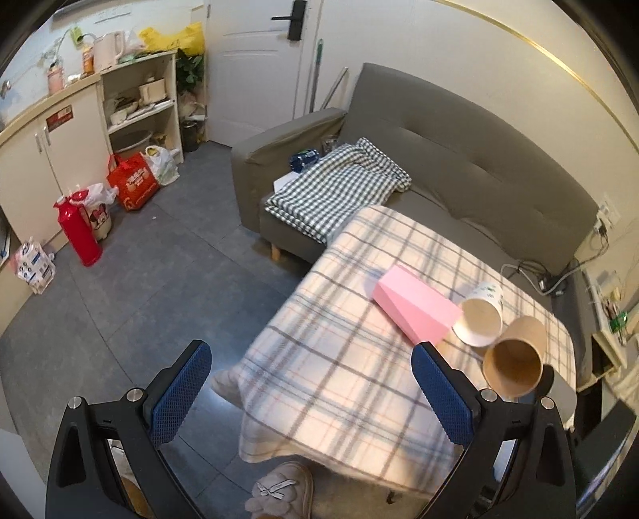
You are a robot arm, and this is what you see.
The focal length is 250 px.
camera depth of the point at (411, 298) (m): 0.243
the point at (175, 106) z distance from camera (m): 1.076
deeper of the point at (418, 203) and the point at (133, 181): point at (133, 181)
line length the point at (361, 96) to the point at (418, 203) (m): 0.496
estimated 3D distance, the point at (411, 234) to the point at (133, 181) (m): 1.295
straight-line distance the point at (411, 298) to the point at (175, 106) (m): 1.634
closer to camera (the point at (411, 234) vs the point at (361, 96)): point at (411, 234)
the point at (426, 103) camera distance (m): 0.679
